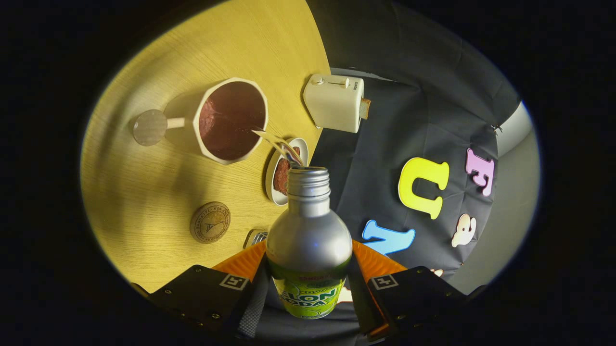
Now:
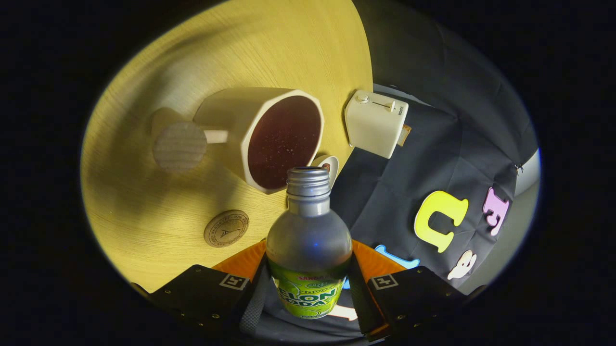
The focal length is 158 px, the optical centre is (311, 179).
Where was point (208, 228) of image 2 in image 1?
[192, 223]
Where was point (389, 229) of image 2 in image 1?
[375, 203]
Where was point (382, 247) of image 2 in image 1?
[372, 222]
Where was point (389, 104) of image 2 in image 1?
[343, 82]
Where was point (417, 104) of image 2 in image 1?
[377, 80]
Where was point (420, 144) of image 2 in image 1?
[387, 117]
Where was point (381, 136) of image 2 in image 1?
[343, 112]
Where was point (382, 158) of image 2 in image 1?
[350, 134]
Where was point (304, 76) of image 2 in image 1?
[254, 68]
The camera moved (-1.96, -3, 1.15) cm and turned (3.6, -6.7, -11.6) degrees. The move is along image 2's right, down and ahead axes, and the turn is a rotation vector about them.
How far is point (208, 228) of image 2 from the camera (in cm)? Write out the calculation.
Same point in image 1: (192, 223)
Lens distortion: too large to triangulate
Depth by eye ≈ 19.2 cm
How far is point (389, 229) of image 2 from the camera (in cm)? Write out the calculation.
Same point in image 1: (375, 203)
Lens distortion: too large to triangulate
Depth by eye ≈ 60.9 cm
